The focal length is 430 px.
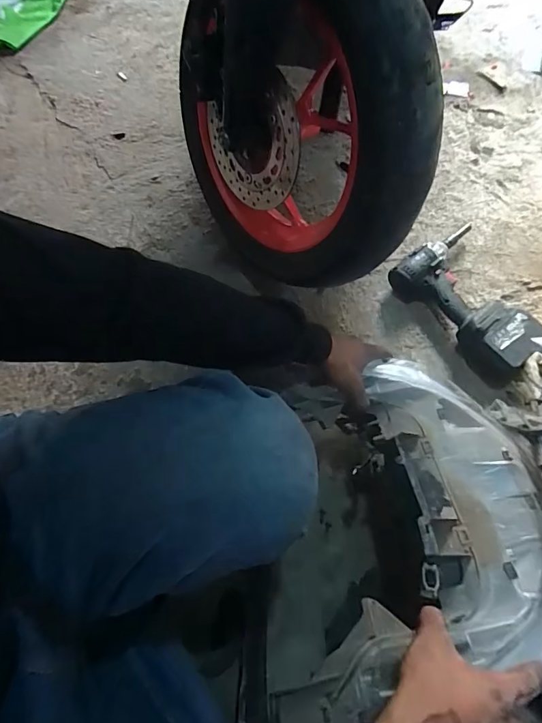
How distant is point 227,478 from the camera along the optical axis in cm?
32.8

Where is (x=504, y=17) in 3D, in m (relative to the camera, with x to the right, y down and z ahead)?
(0.649, -0.955, 1.050)

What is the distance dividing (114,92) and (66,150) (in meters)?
0.202

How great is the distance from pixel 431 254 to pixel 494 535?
481 millimetres

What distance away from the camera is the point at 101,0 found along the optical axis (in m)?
1.015

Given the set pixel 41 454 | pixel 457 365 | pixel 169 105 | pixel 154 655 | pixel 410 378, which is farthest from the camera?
pixel 169 105

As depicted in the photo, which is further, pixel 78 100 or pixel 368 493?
pixel 78 100

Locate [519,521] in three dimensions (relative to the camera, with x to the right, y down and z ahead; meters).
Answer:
(0.272, 0.167, 0.506)

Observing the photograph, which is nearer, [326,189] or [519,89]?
[326,189]

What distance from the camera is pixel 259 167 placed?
601 millimetres

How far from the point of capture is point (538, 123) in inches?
37.43

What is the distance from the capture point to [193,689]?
52.6 cm

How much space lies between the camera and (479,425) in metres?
0.565

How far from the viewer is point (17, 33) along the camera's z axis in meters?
0.967

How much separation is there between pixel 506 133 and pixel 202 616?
112.8cm

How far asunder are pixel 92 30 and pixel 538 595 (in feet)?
4.639

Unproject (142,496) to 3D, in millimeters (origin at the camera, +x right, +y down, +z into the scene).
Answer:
(-99, 98, 351)

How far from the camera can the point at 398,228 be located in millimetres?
520

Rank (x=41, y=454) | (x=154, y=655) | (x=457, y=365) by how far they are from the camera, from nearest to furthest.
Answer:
1. (x=41, y=454)
2. (x=154, y=655)
3. (x=457, y=365)

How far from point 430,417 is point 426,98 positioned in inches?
14.88

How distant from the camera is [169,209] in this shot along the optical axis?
85.8 centimetres

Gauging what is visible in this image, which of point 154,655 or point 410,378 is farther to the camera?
point 410,378

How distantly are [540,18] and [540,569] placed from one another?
1.373 m
